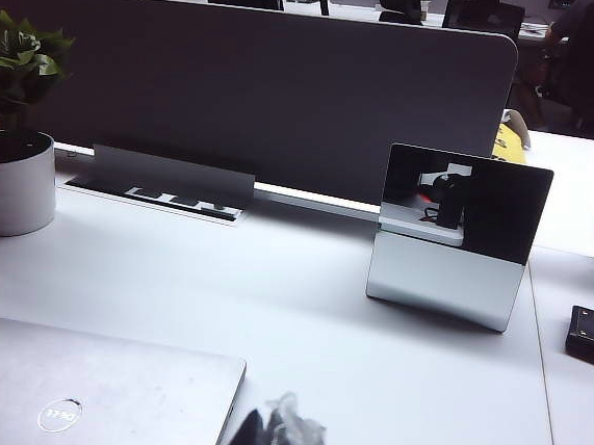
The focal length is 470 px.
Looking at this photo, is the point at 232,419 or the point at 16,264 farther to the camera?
the point at 16,264

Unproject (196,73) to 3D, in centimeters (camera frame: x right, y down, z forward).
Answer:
(-19.0, -28.1, 90.3)

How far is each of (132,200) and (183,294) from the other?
326 millimetres

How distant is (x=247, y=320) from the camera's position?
0.645m

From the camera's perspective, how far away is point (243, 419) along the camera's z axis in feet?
1.664

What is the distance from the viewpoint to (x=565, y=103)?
130.52 inches

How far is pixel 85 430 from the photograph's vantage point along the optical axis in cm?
47.2

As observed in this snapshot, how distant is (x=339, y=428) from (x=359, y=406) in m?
0.039

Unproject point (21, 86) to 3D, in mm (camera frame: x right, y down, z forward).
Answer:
(-383, -188, 673)

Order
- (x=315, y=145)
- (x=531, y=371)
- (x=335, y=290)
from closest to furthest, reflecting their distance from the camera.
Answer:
(x=531, y=371) → (x=335, y=290) → (x=315, y=145)

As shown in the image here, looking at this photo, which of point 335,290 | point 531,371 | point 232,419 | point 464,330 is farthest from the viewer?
point 335,290

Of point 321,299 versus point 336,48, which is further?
point 336,48

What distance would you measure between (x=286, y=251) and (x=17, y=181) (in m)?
0.432

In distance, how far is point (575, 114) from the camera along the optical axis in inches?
129.25

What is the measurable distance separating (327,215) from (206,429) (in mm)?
517

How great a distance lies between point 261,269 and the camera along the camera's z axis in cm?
75.0

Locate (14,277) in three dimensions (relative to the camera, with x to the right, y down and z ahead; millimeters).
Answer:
(-412, 80, 704)

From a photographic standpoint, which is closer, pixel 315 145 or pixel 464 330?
pixel 464 330

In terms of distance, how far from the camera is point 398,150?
0.613m

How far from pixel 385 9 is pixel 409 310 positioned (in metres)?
1.751

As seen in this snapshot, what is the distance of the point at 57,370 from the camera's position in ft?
1.751

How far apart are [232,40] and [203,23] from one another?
5.9 cm

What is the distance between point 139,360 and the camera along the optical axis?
55.3 centimetres
